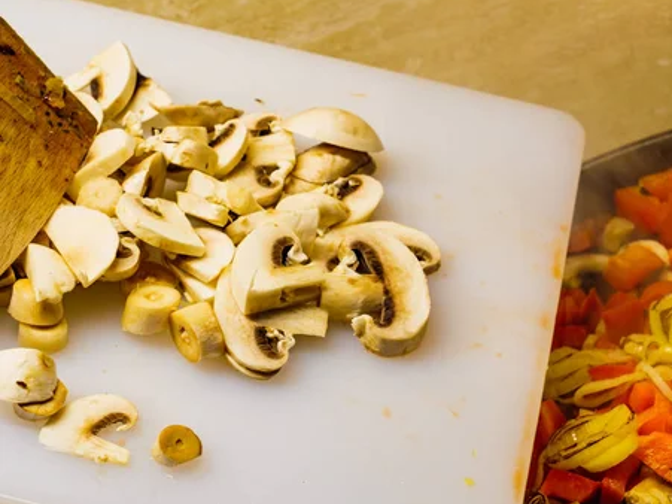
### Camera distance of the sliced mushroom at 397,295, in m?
0.579

